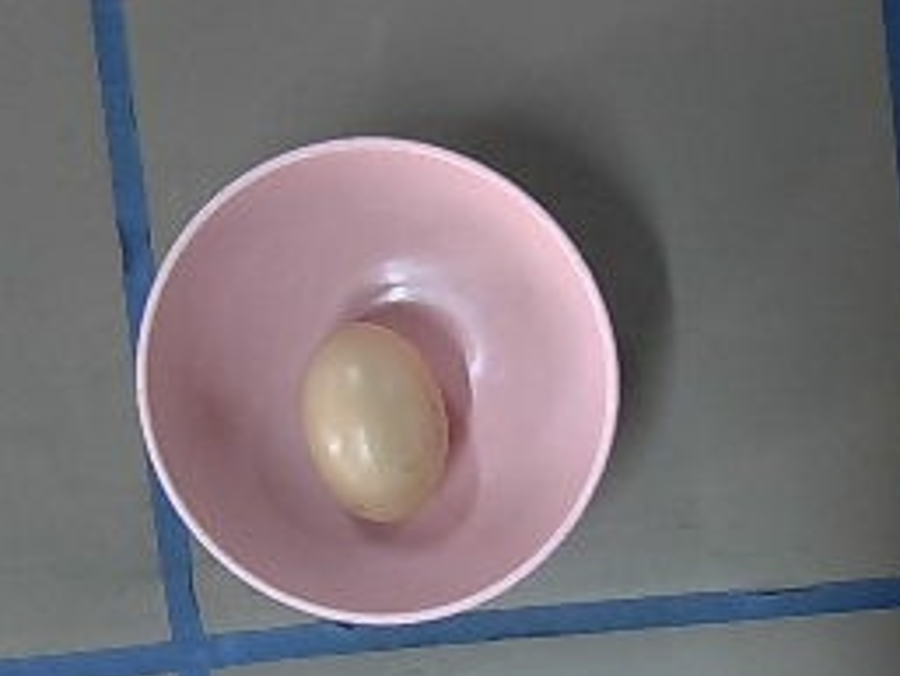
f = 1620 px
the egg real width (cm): 4.3
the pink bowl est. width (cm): 13.6
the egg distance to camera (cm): 47.1
